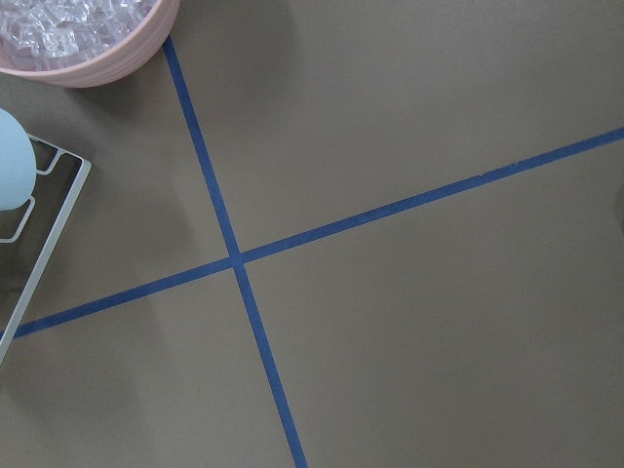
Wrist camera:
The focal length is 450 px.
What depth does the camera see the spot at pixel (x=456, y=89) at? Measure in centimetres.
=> 42.2 cm
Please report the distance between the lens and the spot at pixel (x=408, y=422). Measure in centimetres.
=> 39.9 cm
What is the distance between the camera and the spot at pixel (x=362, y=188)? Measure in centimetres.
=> 41.5 cm
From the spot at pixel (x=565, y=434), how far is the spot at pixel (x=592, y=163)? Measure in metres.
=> 0.245 m
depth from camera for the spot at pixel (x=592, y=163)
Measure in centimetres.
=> 41.7 cm
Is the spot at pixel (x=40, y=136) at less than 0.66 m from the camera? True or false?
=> True
